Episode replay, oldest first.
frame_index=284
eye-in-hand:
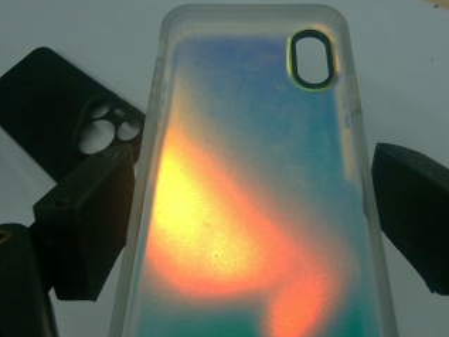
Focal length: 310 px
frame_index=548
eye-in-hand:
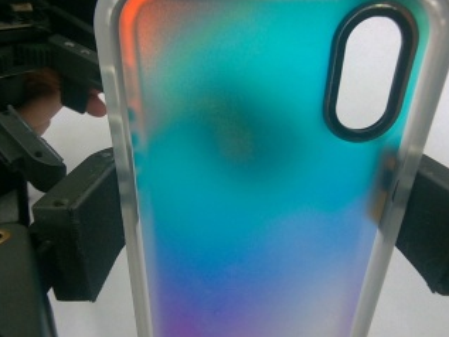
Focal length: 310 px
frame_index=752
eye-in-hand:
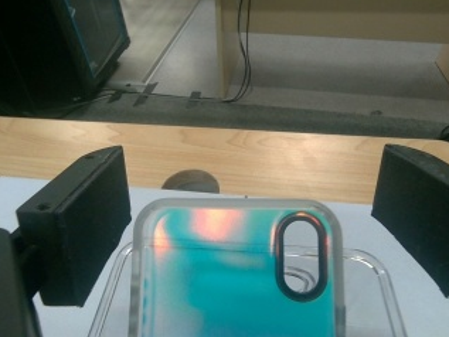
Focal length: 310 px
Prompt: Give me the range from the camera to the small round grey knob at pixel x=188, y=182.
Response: 268mm

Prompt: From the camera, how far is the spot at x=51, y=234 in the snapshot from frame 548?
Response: 69mm

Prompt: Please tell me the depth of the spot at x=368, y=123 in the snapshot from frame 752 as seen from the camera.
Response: 1420mm

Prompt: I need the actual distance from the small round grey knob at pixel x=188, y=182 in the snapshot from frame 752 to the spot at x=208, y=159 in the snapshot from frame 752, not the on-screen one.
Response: 33mm

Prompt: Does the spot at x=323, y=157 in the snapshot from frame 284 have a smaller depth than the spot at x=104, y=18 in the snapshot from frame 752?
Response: yes

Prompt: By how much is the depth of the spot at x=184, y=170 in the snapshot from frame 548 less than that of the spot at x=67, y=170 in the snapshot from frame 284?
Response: 132mm

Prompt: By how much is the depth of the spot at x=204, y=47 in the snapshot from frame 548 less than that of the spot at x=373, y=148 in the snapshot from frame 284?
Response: 124mm

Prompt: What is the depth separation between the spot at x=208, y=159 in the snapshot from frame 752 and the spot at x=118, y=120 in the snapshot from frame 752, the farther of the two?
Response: 1162mm

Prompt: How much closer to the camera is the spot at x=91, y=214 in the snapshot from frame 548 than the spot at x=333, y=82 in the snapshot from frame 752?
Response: 1595mm

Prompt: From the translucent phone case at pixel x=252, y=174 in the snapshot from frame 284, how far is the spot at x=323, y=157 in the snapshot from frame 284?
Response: 21mm

